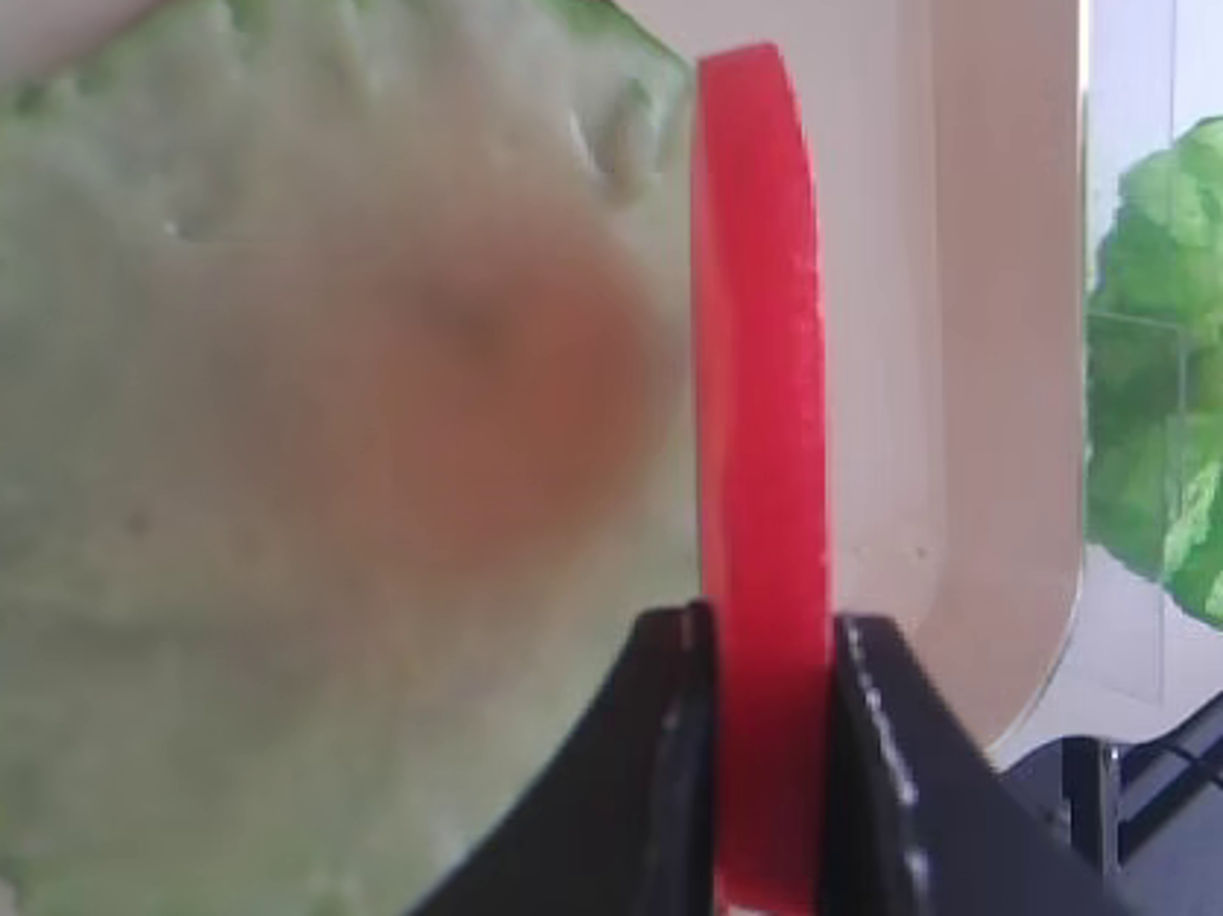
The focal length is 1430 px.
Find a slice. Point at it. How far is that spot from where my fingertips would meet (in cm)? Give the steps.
Where the fingertips would meet: pixel (770, 674), depth: about 12.1 cm
Slice: pixel (762, 408), depth: about 9.6 cm
Forward = object depth - fingertip depth = 9.6 - 12.1 = -2.5 cm
Right of the fingertips: about -0.1 cm
Down from the fingertips: about -2.4 cm
Total distance = sqrt(forward^2 + right^2 + down^2) = sqrt((-2.5)^2 + (-0.1)^2 + (-2.4)^2) = 3.5 cm
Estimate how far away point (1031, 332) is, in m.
0.251
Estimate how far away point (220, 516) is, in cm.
14.7
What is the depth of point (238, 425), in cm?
14.7
